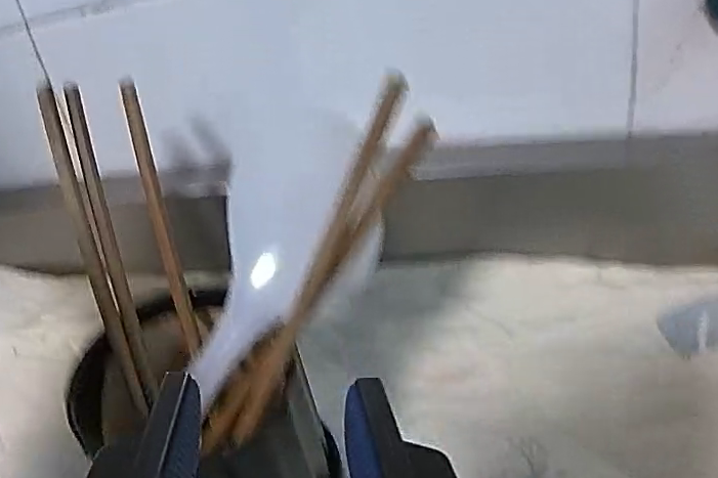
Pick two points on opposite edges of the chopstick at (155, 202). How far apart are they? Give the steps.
Actual span ≈ 14.0 cm
Opposite edges: (122, 80), (196, 354)
Span in pixels = √((196 - 122)² + (354 - 80)²) = 284 px
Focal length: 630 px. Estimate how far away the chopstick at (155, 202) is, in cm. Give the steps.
Distance from the camera = focal length · actual span / span in pixels = 630 · 14.0 / 284 = 31.1 cm
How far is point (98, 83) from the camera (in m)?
0.354
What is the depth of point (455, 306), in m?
0.349
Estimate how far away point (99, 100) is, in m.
0.362
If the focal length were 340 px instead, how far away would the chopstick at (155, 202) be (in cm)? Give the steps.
Distance from the camera = focal length · actual span / span in pixels = 340 · 14.0 / 284 = 16.8 cm
